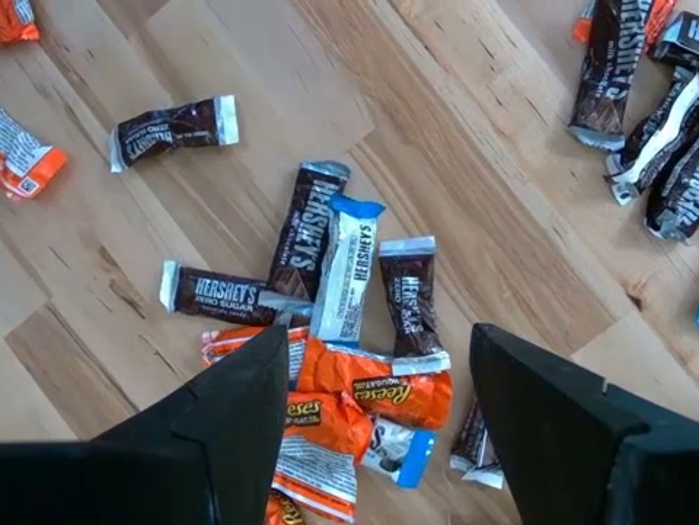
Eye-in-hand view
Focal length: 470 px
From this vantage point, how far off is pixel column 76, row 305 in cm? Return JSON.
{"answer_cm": 28.6}
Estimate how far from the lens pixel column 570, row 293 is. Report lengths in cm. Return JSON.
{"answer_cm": 26.8}
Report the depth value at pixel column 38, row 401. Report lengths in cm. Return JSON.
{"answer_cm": 28.8}
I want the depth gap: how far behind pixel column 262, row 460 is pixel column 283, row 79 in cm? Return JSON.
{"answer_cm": 19.4}
